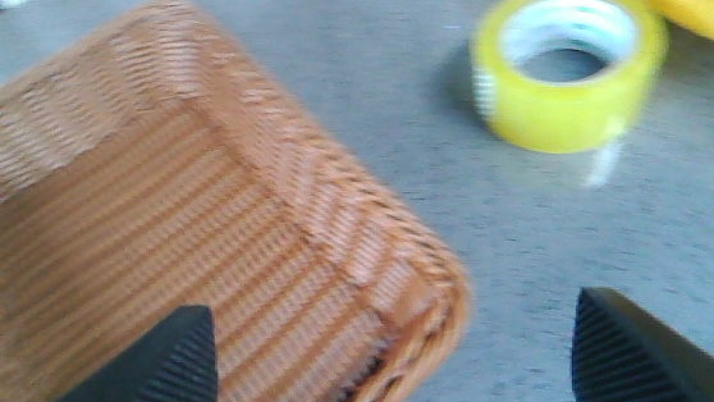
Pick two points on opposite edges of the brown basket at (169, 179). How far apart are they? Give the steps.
True size ≈ 20.8 cm
Opposite edges: (58, 396), (318, 125)
Size in pixels = √((318 − 58)² + (396 − 125)²) = 376 px
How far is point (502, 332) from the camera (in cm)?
34.4
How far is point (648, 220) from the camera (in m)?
0.366
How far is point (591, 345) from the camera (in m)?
0.105
